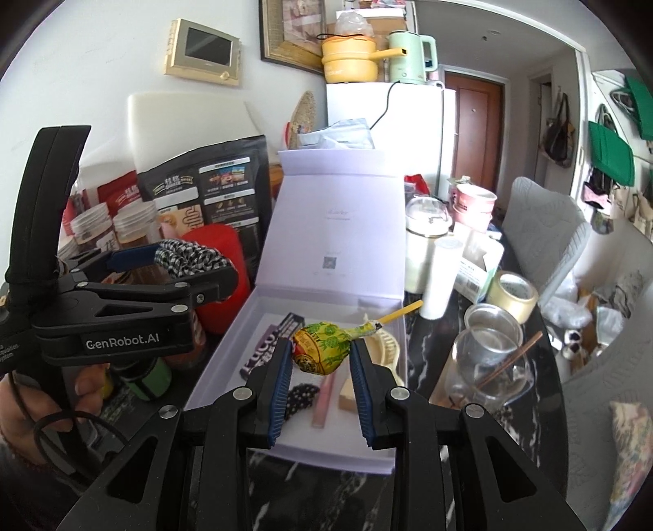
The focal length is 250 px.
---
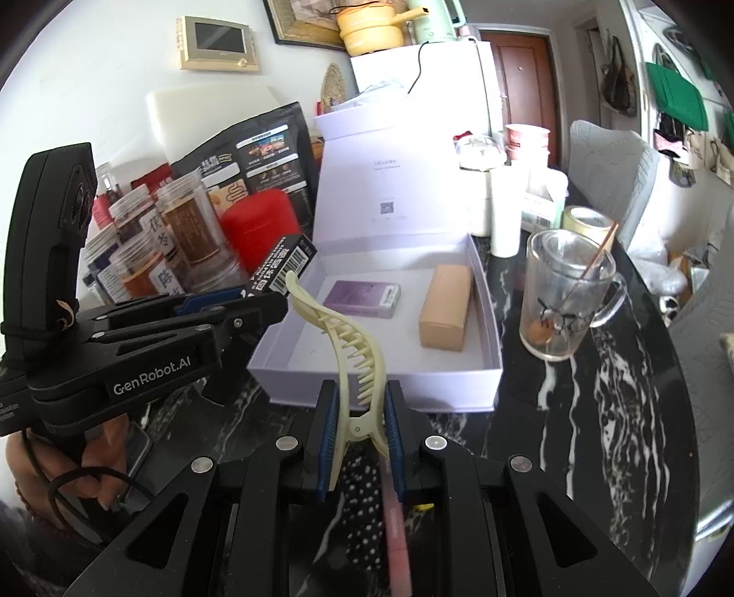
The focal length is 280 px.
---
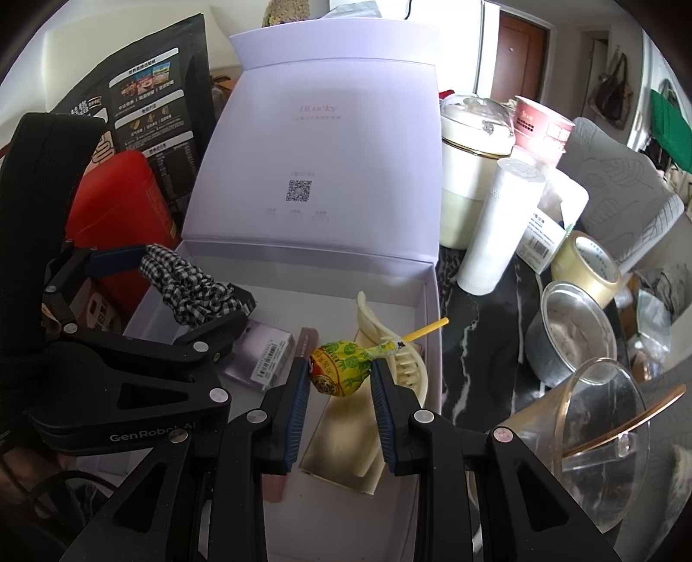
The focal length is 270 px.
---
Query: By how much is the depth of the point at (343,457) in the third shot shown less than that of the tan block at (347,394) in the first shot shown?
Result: 12.2 centimetres
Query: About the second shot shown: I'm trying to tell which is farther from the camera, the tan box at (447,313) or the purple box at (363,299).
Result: The purple box
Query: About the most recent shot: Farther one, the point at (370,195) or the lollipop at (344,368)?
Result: The point at (370,195)
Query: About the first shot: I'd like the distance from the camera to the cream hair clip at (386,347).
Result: 27.2 centimetres
